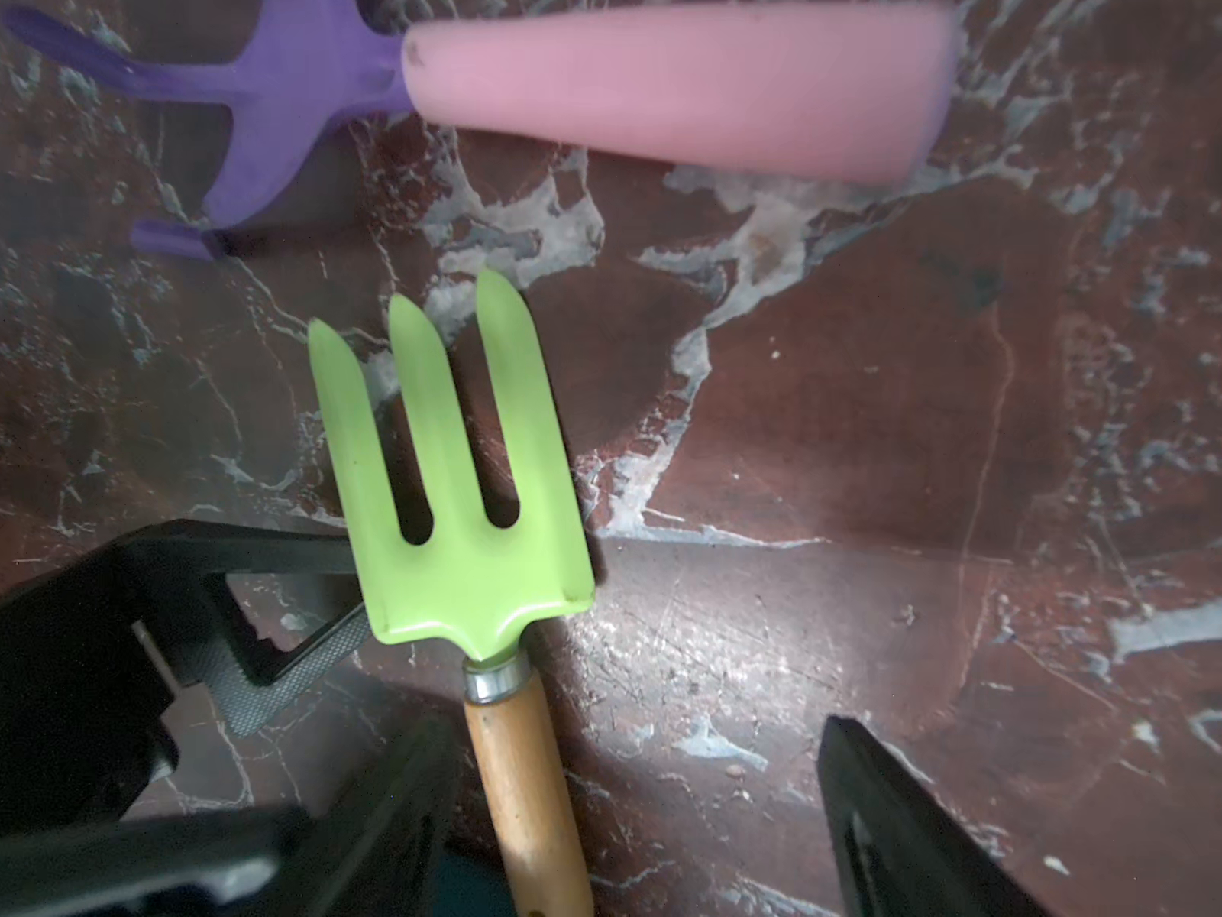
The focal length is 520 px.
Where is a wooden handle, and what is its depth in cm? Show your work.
Location: (512, 733)
Endpoints: (490, 812), (566, 793)
Apparent span = √((566 - 490)² + (812 - 793)²) = 78 px
Actual span ≈ 2.2 cm
Distance = focal length × actual span / apparent span = 520 × 2.2 / 78 = 14.7 cm
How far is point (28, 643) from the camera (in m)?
0.117
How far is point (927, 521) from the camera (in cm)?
11.7
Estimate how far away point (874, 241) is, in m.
0.108
